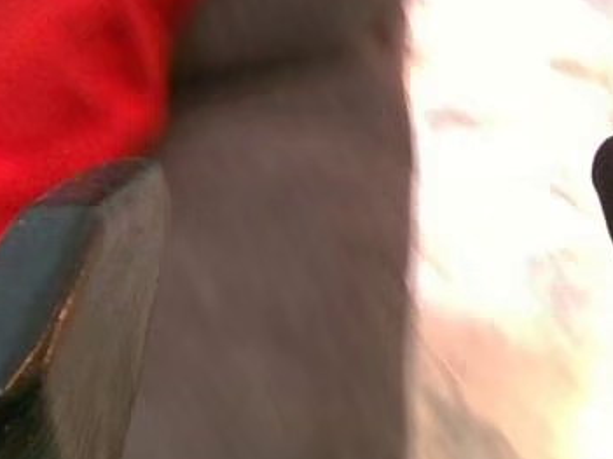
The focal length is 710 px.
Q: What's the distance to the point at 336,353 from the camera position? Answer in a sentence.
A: The point at 336,353 is at a depth of 13.8 inches.
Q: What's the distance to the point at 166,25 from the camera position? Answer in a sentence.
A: The point at 166,25 is at a depth of 17.2 inches.
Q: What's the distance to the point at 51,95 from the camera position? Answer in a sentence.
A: The point at 51,95 is at a depth of 14.8 inches.
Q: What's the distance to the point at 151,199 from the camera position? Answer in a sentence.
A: The point at 151,199 is at a depth of 3.5 inches.
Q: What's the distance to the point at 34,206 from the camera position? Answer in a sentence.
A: The point at 34,206 is at a depth of 3.0 inches.
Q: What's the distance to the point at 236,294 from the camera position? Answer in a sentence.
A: The point at 236,294 is at a depth of 13.9 inches.
